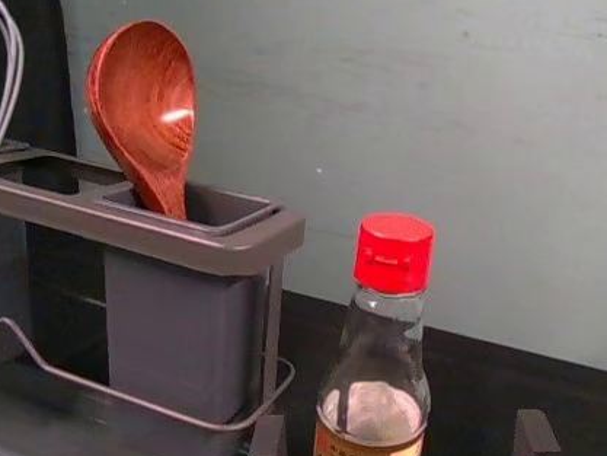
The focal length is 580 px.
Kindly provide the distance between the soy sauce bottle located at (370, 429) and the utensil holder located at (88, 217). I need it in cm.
Going straight from the soy sauce bottle located at (370, 429) to the utensil holder located at (88, 217) covers 13.9 centimeters.
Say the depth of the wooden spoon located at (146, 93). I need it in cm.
From the lens, the wooden spoon located at (146, 93) is about 26.0 centimeters away.
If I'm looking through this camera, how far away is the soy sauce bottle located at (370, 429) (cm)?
In camera coordinates, the soy sauce bottle located at (370, 429) has a depth of 22.7 centimeters.
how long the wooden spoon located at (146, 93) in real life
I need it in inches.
The maximum extent of the wooden spoon located at (146, 93) is roughly 2.9 inches.
